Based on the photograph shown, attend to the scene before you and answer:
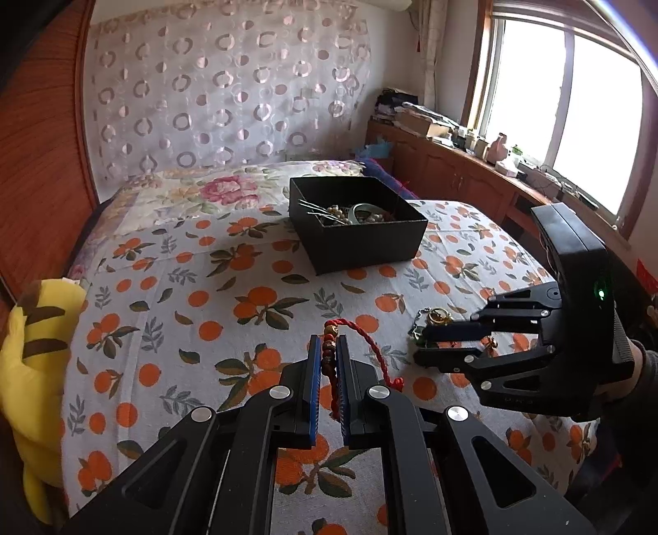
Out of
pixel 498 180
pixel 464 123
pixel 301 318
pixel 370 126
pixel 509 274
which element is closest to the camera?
pixel 301 318

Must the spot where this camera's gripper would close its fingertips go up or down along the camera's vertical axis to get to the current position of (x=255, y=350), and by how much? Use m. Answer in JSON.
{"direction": "down", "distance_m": 0.021}

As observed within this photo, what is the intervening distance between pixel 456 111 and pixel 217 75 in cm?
188.7

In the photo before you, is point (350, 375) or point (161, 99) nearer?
point (350, 375)

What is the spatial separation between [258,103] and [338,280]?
196.7 cm

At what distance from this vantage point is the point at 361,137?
6.763 ft

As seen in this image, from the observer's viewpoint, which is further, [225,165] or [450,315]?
[225,165]

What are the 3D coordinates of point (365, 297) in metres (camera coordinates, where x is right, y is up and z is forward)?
(0.035, -0.017, 0.244)

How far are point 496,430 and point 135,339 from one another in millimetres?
318

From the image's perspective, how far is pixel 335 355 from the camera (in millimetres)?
113

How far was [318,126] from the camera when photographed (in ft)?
6.098

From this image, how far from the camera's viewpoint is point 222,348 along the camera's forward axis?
184 millimetres

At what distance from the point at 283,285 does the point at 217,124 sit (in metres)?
1.946

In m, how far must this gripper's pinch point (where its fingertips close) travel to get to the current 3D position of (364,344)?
0.082

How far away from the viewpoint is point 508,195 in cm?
107.2

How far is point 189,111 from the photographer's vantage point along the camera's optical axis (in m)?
1.365

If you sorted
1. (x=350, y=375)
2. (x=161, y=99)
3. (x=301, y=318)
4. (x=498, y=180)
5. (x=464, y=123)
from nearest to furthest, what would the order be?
(x=350, y=375) → (x=301, y=318) → (x=498, y=180) → (x=161, y=99) → (x=464, y=123)

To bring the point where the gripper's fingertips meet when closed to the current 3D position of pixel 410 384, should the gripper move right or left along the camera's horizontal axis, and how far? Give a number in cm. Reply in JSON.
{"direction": "right", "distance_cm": 6.4}

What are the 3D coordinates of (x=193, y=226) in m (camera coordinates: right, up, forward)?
(-0.182, 0.072, 0.302)

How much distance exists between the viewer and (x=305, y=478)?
12.2 centimetres

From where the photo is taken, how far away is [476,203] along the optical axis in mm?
1290

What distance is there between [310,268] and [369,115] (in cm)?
228.2

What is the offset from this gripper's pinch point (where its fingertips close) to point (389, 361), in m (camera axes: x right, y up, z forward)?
(0.049, -0.031, 0.063)

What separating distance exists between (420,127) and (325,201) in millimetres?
1704

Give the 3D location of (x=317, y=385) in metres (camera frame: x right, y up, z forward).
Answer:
(-0.004, -0.038, 0.086)

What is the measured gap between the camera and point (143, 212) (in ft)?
2.514

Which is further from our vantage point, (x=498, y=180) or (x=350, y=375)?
(x=498, y=180)
